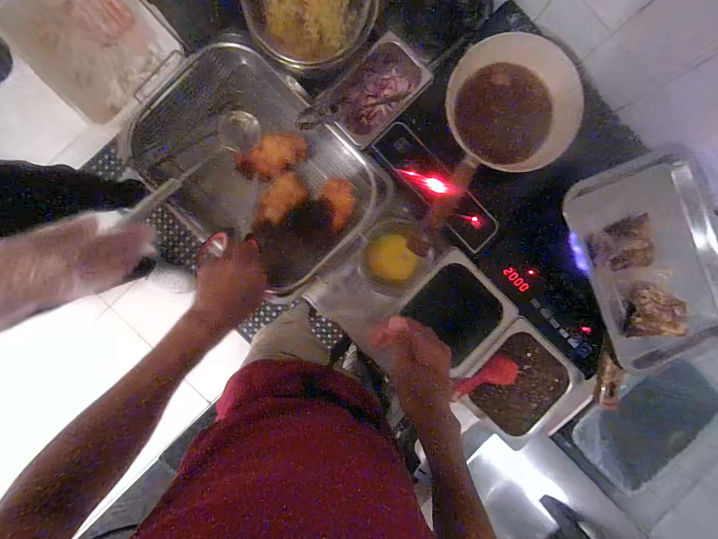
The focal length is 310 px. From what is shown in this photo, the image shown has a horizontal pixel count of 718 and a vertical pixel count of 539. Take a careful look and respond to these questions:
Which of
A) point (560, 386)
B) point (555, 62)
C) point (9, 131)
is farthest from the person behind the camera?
point (9, 131)

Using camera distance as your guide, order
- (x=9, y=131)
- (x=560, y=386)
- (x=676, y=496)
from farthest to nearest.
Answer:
(x=9, y=131)
(x=676, y=496)
(x=560, y=386)

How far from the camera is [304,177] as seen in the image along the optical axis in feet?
1.767

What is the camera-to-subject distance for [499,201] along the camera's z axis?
1.626 ft

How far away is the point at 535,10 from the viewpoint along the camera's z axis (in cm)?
49.2

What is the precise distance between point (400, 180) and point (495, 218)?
16.8 centimetres

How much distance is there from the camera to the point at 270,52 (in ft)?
1.560

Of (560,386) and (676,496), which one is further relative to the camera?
(676,496)

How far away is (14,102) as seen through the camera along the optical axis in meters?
1.353

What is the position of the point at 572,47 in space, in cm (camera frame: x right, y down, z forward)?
(34.2, -35.6, 49.3)

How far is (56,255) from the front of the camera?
374mm

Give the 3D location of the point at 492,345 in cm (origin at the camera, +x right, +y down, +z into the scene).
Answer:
(22.2, 12.6, 51.1)

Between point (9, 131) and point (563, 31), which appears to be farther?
point (9, 131)

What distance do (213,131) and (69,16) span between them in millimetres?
305

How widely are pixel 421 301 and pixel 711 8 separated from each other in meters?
0.488

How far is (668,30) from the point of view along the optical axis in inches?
15.34

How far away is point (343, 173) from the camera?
0.542 meters

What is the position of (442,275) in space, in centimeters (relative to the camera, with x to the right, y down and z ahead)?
(14.0, 1.0, 51.7)

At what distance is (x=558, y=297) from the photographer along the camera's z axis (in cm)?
49.7

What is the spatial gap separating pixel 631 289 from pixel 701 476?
64.1 centimetres

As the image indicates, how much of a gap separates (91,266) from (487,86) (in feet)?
2.043

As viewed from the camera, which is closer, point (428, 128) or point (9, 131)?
point (428, 128)

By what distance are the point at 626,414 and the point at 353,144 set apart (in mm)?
1006
